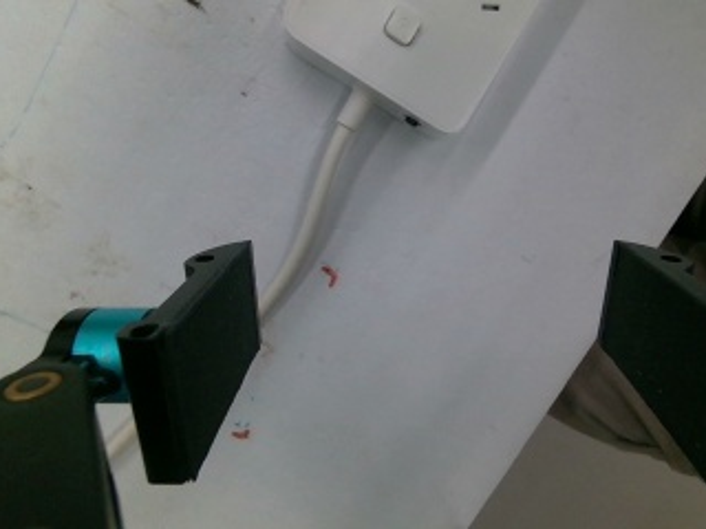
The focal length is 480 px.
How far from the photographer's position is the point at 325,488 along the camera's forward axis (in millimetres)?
262

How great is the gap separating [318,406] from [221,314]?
6.84 inches

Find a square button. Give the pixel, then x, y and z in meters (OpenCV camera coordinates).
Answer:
(404, 25), at (0.021, -0.096, 0.190)

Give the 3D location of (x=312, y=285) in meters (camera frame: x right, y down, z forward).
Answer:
(-0.020, 0.010, 0.239)

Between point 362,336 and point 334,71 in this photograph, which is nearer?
point 334,71

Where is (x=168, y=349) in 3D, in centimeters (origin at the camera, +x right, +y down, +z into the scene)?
(-2.6, 1.2, 7.1)

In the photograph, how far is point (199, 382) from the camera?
8.1cm

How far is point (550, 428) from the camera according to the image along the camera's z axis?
0.937 m

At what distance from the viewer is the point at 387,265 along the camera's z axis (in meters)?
0.239

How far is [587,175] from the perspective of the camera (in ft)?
0.771

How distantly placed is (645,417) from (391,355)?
267 mm

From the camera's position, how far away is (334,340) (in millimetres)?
245

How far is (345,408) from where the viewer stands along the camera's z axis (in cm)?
25.3

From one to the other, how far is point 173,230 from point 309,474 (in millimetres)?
147

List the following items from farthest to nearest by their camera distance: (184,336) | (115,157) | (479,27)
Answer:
(115,157), (479,27), (184,336)

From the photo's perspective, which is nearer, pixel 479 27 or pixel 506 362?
pixel 479 27

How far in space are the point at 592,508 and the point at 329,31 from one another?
113.3 centimetres

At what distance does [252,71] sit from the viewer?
21.8 centimetres
